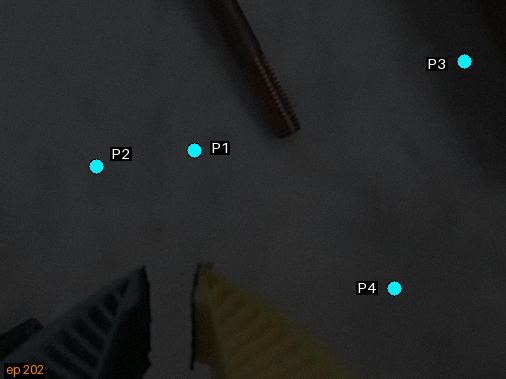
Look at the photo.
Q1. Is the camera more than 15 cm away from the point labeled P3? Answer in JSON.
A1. {"value": true}

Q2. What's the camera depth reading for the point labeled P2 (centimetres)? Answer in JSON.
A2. {"value_cm": 20.2}

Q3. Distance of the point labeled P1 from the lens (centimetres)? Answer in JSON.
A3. {"value_cm": 20.7}

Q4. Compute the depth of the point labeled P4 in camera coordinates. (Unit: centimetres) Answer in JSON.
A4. {"value_cm": 21.4}

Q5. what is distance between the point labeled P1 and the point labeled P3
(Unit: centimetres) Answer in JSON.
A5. {"value_cm": 9.9}

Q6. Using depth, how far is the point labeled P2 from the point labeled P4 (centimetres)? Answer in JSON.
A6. {"value_cm": 10.7}

